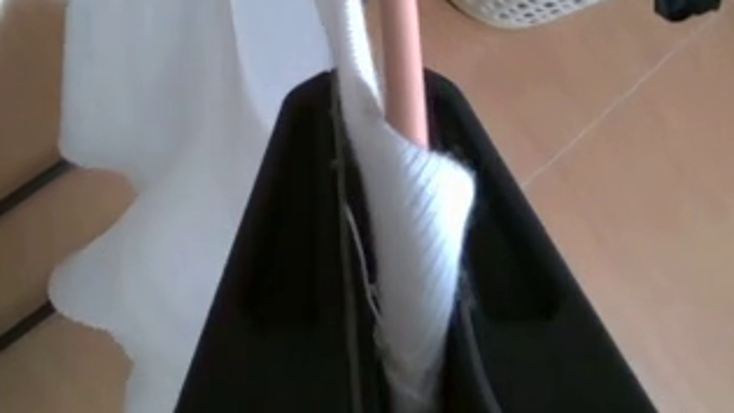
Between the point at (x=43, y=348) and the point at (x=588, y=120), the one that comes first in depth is the point at (x=43, y=348).
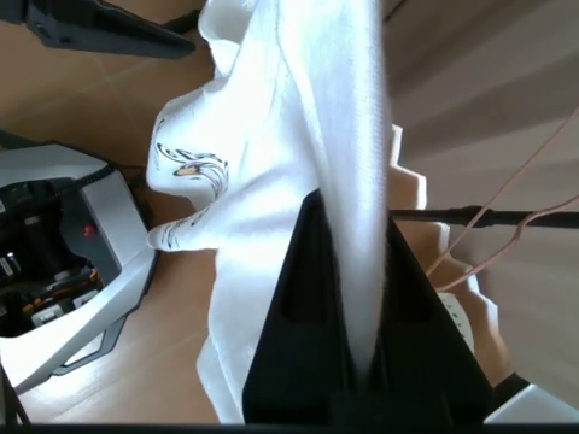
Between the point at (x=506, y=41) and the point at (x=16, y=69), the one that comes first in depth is the point at (x=506, y=41).
